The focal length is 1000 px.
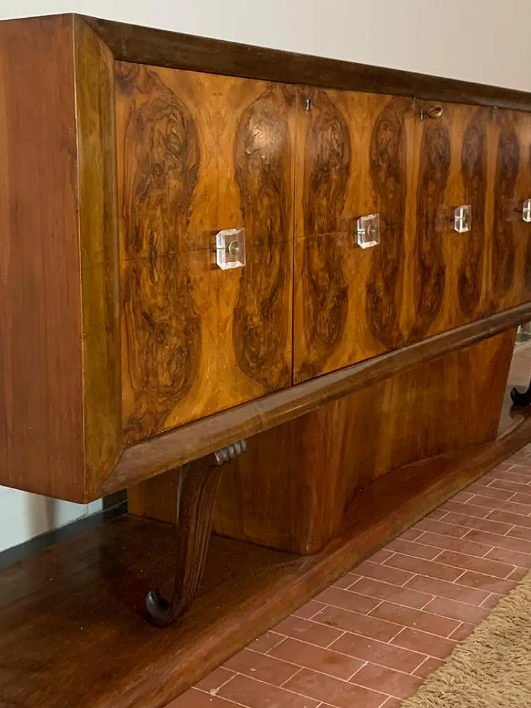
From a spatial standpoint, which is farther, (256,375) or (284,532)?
(284,532)

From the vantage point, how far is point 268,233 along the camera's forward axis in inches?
60.7

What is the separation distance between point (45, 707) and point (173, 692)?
22 cm

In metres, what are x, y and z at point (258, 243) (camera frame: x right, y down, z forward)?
(-0.01, -0.17, 1.52)

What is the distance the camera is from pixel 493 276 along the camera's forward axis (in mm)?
2400

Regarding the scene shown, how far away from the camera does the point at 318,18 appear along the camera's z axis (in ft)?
8.99

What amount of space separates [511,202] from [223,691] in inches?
56.0

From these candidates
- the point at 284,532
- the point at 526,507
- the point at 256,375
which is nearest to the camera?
the point at 256,375

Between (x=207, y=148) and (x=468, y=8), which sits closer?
(x=207, y=148)

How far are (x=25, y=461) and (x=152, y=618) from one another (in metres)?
0.45

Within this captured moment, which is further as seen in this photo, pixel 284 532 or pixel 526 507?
pixel 526 507

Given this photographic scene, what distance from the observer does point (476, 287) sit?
90.9 inches

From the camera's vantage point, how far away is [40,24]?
1155mm

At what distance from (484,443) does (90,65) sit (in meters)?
1.87

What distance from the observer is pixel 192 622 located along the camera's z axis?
1.65 meters

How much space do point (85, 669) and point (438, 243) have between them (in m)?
1.13

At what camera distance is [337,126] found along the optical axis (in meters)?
1.70

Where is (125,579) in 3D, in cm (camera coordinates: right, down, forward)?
(-25, 41, 180)

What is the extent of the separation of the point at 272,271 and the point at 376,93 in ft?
1.51

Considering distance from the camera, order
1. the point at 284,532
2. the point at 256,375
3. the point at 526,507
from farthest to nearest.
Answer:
the point at 526,507 > the point at 284,532 > the point at 256,375

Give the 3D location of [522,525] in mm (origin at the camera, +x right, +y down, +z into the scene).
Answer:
(578, 386, 2293)

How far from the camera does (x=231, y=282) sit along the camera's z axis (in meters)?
1.48

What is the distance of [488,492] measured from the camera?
2.50 meters
